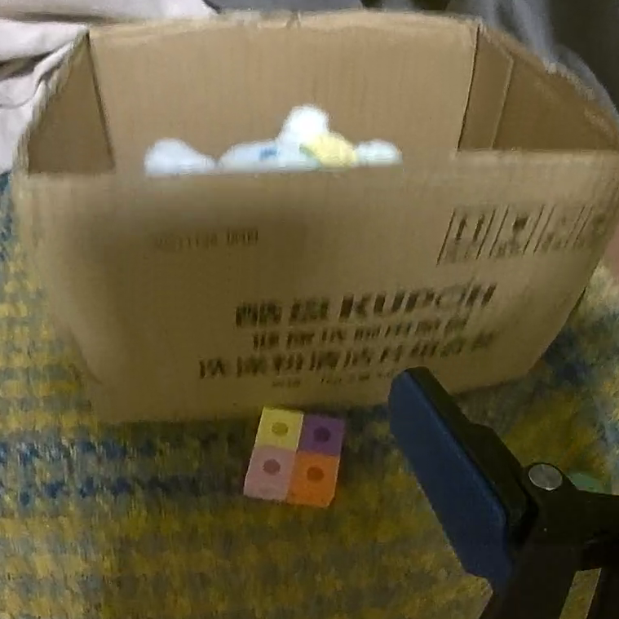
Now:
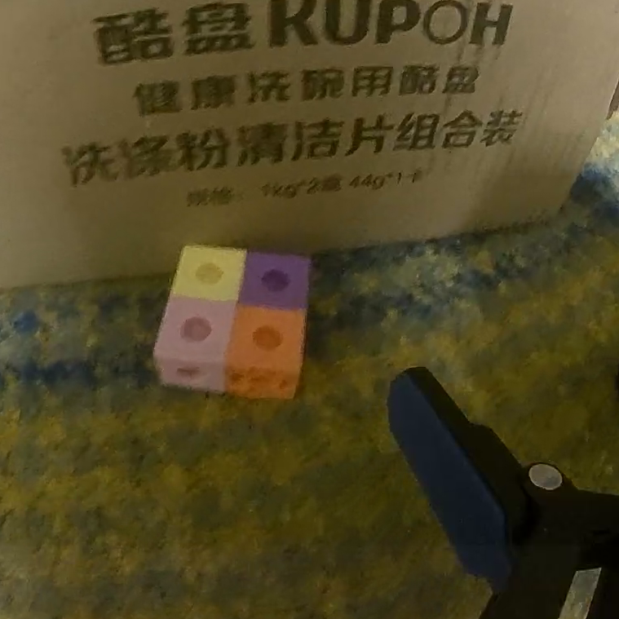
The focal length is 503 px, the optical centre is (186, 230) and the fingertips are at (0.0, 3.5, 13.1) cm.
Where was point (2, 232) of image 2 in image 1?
[140, 394]
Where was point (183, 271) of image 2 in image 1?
[263, 426]
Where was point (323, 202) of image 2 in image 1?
[357, 385]
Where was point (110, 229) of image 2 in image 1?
[215, 396]
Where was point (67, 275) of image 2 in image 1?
[176, 417]
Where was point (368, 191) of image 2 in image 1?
[387, 379]
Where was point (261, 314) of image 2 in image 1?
[312, 458]
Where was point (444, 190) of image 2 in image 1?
[441, 373]
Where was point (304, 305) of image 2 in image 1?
[339, 451]
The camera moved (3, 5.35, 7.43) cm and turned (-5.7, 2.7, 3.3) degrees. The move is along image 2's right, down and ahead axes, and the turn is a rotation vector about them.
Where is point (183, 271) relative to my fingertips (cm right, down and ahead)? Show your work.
Same point in image 1: (263, 426)
Lens distortion: too large to triangulate
Depth by eye ≈ 15.0 cm
Right of the camera = (x − centre x) × depth ÷ focal length = (183 − 186) × 15.0 ÷ 503 = -0.1 cm
Down from the camera = (y − centre y) × depth ÷ focal length = (271 − 230) × 15.0 ÷ 503 = 1.2 cm
Offset = (right, down, depth) − fingertips = (-0.1, 1.2, 15.0) − (0.0, 3.5, 13.1) = (-0.1, -2.3, 1.9) cm
Between the fingers? no
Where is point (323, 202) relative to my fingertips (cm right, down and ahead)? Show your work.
Same point in image 1: (357, 385)
Lens distortion: too large to triangulate
Depth by eye ≈ 14.7 cm
Right of the camera = (x − centre x) × depth ÷ focal length = (323 − 186) × 14.7 ÷ 503 = 4.0 cm
Down from the camera = (y − centre y) × depth ÷ focal length = (202 − 230) × 14.7 ÷ 503 = -0.8 cm
Offset = (right, down, depth) − fingertips = (4.0, -0.8, 14.7) − (0.0, 3.5, 13.1) = (4.0, -4.3, 1.6) cm
Between the fingers? no
